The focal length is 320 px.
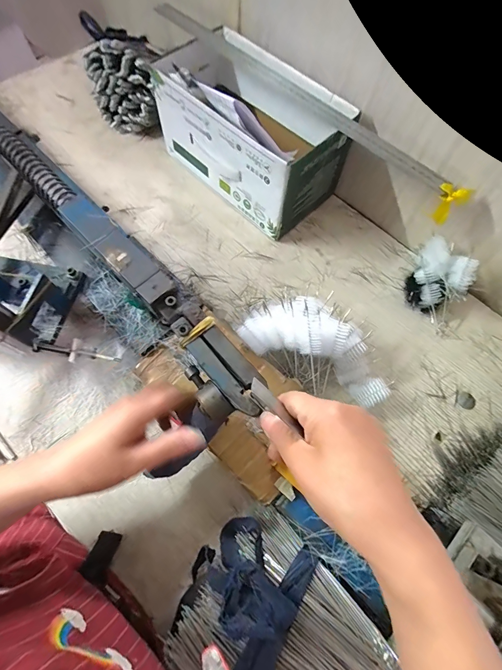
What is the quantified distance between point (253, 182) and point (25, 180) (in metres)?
0.309

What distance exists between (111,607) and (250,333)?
27.9 centimetres

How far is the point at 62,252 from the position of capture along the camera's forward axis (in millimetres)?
441

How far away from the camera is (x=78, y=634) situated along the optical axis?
224 millimetres

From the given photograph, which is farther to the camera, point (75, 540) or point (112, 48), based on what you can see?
point (112, 48)

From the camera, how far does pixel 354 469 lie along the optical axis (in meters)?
0.190

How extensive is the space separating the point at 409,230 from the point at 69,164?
1.937ft

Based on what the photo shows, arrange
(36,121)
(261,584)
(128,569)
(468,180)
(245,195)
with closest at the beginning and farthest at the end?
(261,584), (128,569), (468,180), (245,195), (36,121)

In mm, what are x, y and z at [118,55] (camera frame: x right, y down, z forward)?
(-211, -446, 516)

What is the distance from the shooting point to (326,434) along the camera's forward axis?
20.7cm

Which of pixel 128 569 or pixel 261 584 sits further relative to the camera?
pixel 128 569

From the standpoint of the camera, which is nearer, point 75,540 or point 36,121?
point 75,540

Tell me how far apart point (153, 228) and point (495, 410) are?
1.833ft

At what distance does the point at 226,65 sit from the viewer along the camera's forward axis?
1.735ft

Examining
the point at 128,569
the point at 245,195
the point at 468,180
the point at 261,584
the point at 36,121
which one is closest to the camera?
the point at 261,584

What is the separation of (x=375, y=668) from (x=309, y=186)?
0.522m

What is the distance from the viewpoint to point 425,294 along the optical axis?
0.448m

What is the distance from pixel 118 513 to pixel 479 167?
589mm

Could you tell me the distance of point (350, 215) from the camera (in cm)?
53.9

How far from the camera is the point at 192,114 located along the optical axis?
0.457 meters

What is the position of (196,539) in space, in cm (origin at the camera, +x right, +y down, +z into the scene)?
(-6.1, 23.0, 36.4)

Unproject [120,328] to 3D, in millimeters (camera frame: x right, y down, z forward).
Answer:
(-160, -8, 397)

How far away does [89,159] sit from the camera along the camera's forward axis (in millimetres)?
588
